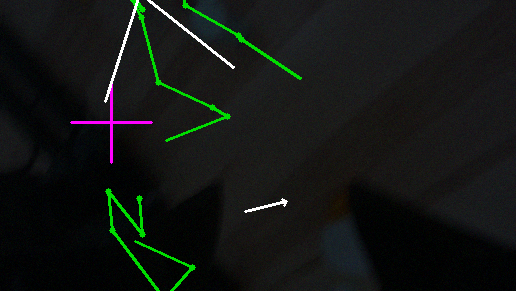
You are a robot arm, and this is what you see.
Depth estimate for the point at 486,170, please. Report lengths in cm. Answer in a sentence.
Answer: I'd say 21.2 cm.
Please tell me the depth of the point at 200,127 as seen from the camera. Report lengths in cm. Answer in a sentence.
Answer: That's 27.4 cm.
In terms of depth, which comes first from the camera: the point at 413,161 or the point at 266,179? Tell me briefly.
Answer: Should be the point at 413,161.
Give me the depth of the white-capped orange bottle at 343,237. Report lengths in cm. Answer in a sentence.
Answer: I'd say 19.0 cm.
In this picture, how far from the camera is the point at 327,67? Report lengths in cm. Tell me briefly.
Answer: Roughly 22.7 cm from the viewpoint.
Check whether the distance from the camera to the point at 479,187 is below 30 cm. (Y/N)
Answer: Y
